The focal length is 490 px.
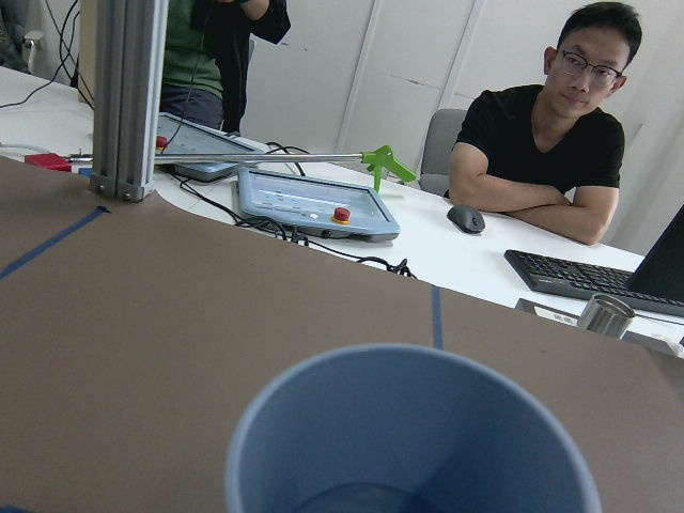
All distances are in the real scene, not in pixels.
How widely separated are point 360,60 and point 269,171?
1.503 meters

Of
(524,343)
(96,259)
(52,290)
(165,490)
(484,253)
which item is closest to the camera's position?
(165,490)

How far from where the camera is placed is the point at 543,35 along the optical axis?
7.213ft

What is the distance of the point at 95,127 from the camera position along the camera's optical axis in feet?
1.827

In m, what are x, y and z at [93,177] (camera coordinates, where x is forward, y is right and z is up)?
(0.585, -0.296, 0.091)

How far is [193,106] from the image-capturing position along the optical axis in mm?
1444

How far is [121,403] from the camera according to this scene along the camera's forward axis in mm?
344

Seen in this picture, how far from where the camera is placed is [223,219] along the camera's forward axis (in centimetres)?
84.7

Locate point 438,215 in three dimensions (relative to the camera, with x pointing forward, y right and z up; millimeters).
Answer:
(1151, 222, 92)

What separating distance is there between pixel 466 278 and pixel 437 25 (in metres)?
1.731

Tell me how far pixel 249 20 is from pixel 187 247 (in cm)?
122.0

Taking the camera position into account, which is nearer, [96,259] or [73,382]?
[73,382]

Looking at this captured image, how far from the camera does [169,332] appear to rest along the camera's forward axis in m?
0.420

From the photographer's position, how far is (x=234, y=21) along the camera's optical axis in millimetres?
1481

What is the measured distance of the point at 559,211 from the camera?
48.97 inches

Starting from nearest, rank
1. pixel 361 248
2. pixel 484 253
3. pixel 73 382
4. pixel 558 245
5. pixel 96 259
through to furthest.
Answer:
1. pixel 73 382
2. pixel 96 259
3. pixel 361 248
4. pixel 484 253
5. pixel 558 245

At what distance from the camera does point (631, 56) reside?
1.146 meters

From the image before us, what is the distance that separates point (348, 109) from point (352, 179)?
1.373 meters

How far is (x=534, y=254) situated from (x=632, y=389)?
1.744ft

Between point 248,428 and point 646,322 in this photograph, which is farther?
point 646,322

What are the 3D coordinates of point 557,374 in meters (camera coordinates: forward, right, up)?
(0.516, 0.224, -0.125)

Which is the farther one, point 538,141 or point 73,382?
point 538,141

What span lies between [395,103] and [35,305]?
2.188 m
